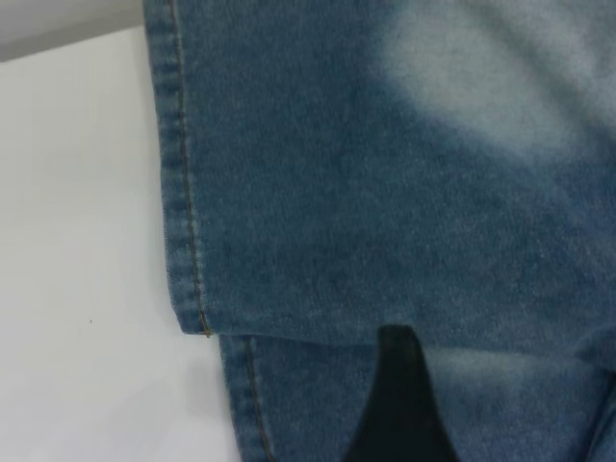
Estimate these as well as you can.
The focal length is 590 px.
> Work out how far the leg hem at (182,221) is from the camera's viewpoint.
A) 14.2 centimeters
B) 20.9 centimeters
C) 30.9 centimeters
C
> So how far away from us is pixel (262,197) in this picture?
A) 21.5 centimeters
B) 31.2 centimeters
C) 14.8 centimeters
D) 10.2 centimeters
B
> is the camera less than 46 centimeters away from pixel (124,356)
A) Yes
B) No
A
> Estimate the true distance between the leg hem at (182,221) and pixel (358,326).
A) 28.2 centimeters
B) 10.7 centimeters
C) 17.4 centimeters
B
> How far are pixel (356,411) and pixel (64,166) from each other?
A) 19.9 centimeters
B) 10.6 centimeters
A
